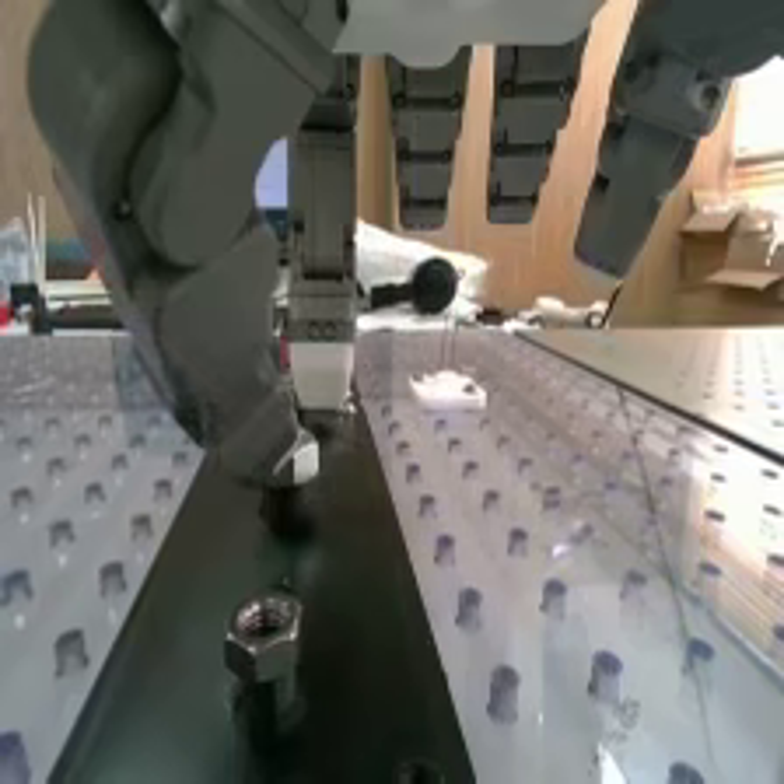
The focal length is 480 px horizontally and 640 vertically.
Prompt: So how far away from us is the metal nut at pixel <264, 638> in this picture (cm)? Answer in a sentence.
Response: From the viewpoint of this photo, the metal nut at pixel <264, 638> is 8.3 cm away.

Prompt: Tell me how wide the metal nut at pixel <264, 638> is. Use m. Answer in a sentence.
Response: The physical width of the metal nut at pixel <264, 638> comes out to 0.013 m.

